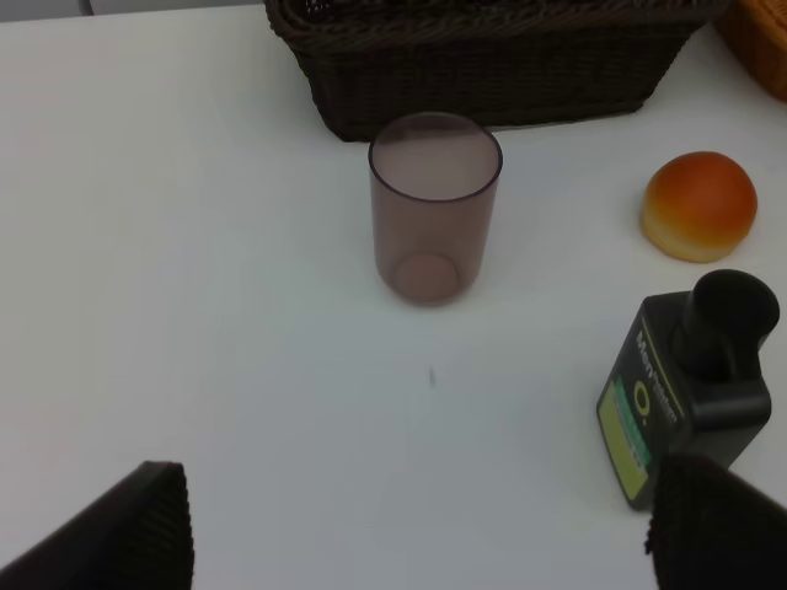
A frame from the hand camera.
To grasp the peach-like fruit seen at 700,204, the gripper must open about 0.064 m.
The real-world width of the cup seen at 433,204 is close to 0.062 m.
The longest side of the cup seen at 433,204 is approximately 0.106 m.
